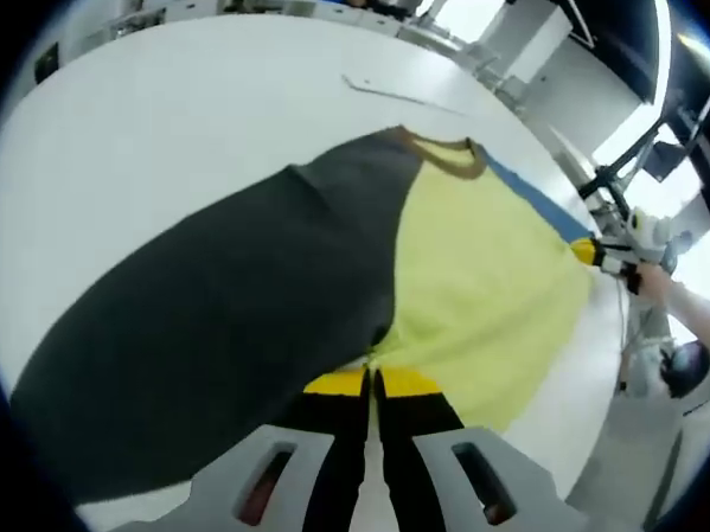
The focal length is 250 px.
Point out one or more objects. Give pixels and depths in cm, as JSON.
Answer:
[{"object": "soft shirt", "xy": [479, 268], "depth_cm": 18.1}]

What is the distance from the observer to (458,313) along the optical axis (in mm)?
150

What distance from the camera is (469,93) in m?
0.519

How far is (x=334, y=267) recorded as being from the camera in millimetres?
139

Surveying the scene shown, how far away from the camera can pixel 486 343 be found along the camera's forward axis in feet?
0.476

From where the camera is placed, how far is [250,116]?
0.183 m

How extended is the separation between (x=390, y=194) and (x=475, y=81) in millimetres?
969

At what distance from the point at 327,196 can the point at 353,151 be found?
0.059 meters

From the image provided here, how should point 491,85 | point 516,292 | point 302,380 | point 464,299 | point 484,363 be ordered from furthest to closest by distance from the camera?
1. point 491,85
2. point 516,292
3. point 464,299
4. point 484,363
5. point 302,380

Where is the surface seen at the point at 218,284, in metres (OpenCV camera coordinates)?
(-0.069, 0.010, 0.113)

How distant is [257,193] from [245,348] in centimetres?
9.4

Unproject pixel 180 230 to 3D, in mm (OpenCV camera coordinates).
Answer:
(-100, -20, 118)

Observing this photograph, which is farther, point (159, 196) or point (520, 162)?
point (520, 162)

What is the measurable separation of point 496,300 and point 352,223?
12.1 cm

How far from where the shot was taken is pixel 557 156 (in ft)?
4.813

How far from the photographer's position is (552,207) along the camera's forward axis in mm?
337

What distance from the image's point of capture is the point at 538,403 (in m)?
0.147

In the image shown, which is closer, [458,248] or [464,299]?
[464,299]
